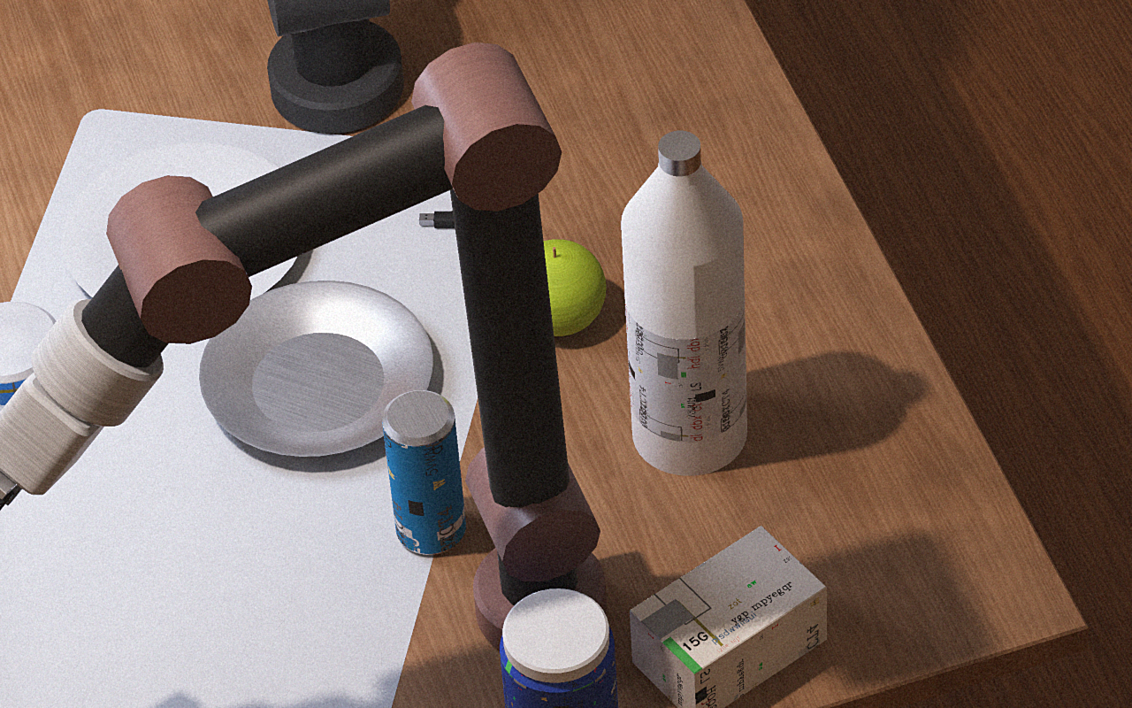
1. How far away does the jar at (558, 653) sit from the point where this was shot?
2.71 m
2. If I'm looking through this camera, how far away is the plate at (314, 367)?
3.06 m
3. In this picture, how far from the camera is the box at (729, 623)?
2.80 m
